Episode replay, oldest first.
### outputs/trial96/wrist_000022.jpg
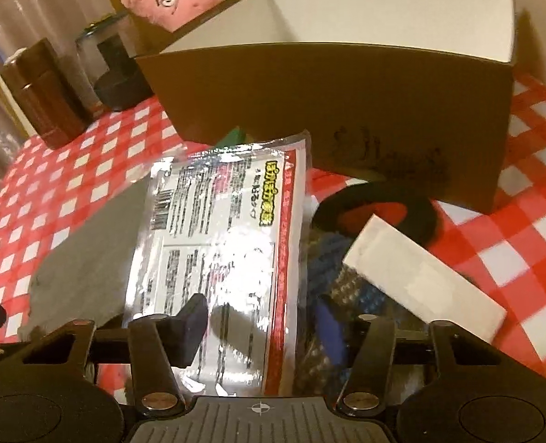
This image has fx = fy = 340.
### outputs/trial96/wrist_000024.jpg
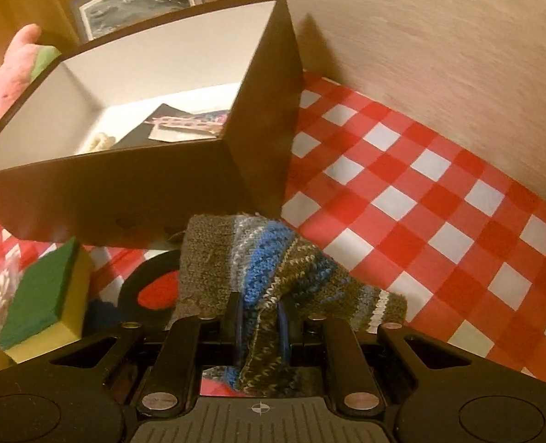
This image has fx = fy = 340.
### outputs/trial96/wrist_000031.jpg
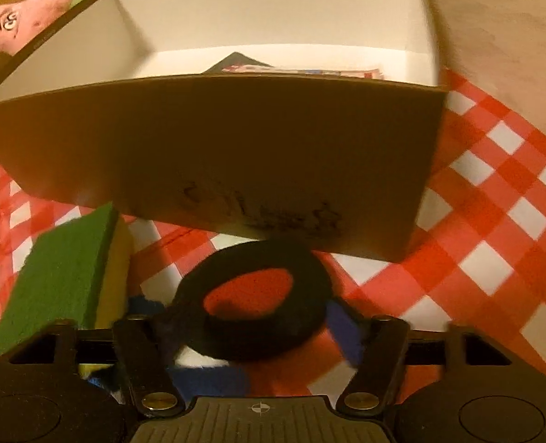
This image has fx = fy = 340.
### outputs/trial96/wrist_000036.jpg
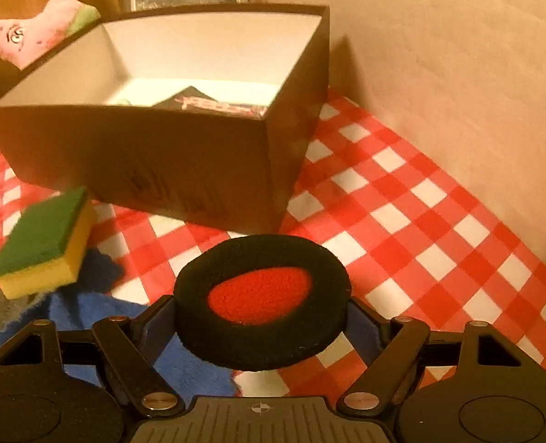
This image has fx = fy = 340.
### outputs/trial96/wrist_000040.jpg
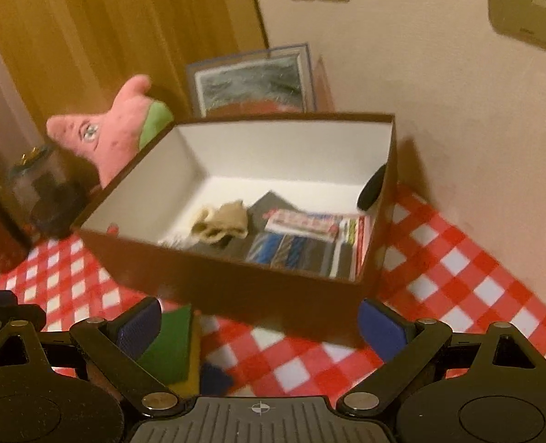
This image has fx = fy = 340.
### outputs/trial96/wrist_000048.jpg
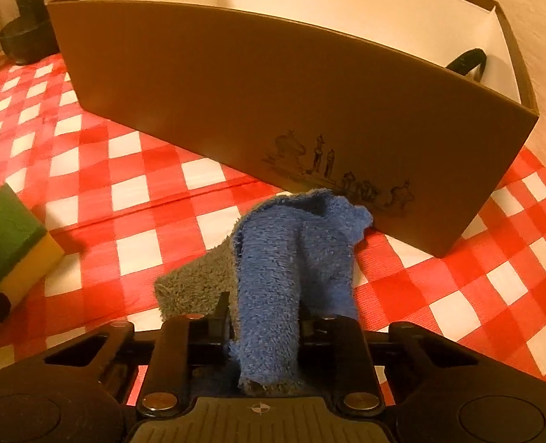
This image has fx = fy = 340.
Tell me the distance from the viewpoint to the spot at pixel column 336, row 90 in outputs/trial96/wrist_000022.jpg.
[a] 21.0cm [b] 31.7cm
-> [a] 21.0cm
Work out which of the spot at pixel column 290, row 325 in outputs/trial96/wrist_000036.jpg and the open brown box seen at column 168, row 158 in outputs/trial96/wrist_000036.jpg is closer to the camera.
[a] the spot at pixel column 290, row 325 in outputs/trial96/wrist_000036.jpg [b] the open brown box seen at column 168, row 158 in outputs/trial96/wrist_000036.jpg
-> [a] the spot at pixel column 290, row 325 in outputs/trial96/wrist_000036.jpg
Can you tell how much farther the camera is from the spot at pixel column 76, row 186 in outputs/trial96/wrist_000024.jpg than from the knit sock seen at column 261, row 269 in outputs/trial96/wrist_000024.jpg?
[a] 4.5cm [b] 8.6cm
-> [b] 8.6cm
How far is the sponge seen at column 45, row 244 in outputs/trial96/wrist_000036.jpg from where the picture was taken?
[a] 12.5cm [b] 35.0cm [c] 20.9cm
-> [c] 20.9cm
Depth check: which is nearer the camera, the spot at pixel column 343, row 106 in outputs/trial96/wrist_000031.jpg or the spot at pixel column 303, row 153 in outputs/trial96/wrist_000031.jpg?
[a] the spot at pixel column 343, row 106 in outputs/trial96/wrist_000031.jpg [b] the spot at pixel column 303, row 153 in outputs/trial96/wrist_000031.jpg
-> [a] the spot at pixel column 343, row 106 in outputs/trial96/wrist_000031.jpg
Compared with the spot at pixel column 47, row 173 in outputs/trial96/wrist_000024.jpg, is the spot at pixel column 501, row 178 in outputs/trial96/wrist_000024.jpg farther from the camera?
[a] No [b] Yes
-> [b] Yes
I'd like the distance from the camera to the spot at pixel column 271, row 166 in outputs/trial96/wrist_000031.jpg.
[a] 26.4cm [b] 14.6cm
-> [b] 14.6cm
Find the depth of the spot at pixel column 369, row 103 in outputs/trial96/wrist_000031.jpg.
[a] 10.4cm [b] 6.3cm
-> [a] 10.4cm
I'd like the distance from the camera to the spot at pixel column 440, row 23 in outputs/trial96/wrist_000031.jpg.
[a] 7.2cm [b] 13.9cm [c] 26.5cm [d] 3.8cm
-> [c] 26.5cm
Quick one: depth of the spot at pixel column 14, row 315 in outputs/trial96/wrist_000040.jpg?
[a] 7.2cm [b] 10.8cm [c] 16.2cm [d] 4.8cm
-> [c] 16.2cm
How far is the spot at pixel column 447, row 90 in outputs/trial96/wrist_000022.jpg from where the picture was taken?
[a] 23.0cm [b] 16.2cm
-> [b] 16.2cm
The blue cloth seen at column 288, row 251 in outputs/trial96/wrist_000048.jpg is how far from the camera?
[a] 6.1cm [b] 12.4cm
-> [b] 12.4cm
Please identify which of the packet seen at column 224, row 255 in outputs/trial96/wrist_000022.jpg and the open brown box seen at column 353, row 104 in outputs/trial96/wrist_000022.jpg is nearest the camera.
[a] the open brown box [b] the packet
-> [b] the packet
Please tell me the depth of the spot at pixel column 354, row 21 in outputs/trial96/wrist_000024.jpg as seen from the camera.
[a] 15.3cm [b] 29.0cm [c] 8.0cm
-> [b] 29.0cm
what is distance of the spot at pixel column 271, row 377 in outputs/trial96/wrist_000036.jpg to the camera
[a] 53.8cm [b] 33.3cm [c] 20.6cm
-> [c] 20.6cm
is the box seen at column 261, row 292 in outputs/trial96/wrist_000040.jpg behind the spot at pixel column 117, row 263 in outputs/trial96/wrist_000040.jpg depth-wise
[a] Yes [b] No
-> [b] No
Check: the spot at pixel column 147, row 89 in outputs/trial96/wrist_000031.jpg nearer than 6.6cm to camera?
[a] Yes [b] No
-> [b] No
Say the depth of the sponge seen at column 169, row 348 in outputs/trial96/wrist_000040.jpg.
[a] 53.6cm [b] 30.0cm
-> [b] 30.0cm
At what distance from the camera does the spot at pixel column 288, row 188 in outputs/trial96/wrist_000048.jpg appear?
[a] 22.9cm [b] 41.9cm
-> [a] 22.9cm
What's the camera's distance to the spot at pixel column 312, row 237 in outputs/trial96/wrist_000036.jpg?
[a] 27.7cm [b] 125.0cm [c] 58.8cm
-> [a] 27.7cm
